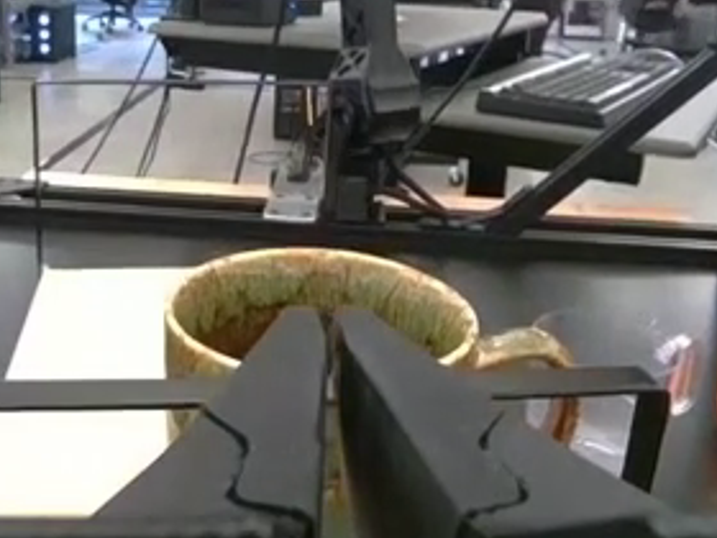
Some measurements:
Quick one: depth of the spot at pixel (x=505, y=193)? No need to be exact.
110 cm
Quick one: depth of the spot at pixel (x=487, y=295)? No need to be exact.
71 cm
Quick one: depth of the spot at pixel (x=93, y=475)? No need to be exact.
37 cm
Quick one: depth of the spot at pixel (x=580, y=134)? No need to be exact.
101 cm
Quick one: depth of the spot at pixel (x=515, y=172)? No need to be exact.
110 cm
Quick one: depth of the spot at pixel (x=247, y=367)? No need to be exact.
9 cm
